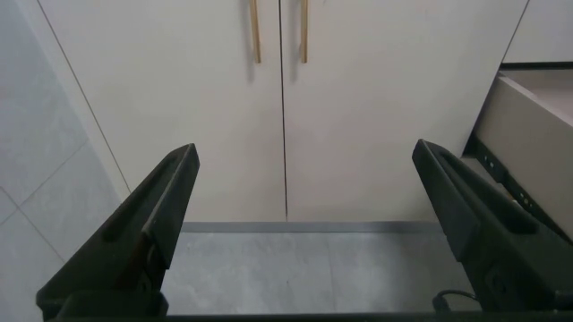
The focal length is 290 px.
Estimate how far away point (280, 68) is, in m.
0.539
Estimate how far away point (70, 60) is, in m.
0.536
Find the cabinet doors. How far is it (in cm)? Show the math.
Pixel: (357, 107)
Edges: (285, 110), (479, 110)
Apparent size = 479 − 285 = 194 px
Actual size ≈ 39.2 cm
Distance from the camera = focal length × actual size ÷ apparent size = 290 × 39.2 ÷ 194 = 58.6 cm
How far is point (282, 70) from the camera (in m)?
0.543
